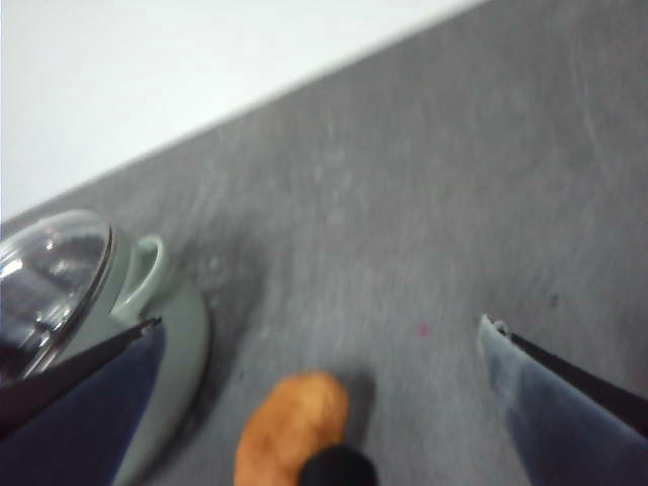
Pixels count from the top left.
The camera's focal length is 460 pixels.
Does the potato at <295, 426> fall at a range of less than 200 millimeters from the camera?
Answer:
no
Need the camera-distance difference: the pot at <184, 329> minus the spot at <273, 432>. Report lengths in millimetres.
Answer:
by 92 millimeters
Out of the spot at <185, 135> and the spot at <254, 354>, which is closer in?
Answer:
Pretty sure it's the spot at <254, 354>.
